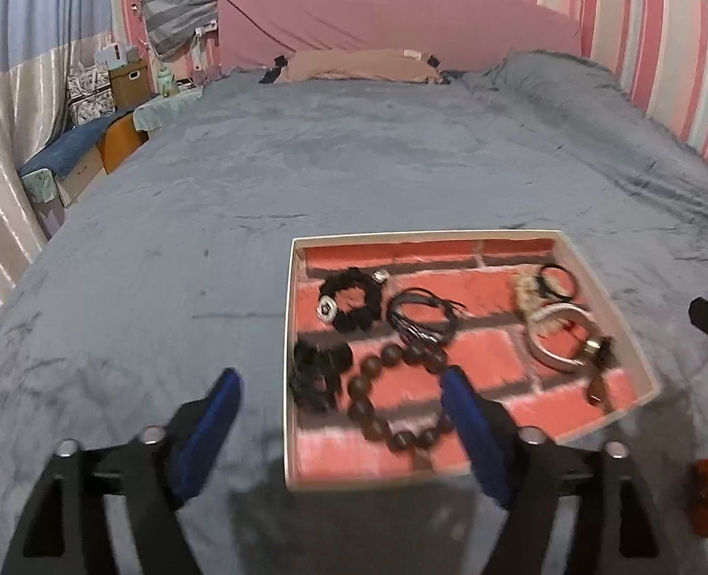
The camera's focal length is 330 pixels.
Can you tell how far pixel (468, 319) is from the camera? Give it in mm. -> The range from the camera to pixel (468, 319) is 302 mm.
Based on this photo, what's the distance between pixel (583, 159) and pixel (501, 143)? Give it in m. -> Taking depth into account, pixel (583, 159) and pixel (501, 143) are 0.261 m apart.
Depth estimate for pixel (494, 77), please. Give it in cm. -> Looking through the camera, pixel (494, 77) is about 116.9 cm away.
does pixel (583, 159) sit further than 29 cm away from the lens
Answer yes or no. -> yes
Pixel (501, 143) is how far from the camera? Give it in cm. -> Pixel (501, 143) is at a depth of 64.5 cm.
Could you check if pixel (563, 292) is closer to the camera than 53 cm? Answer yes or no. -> yes
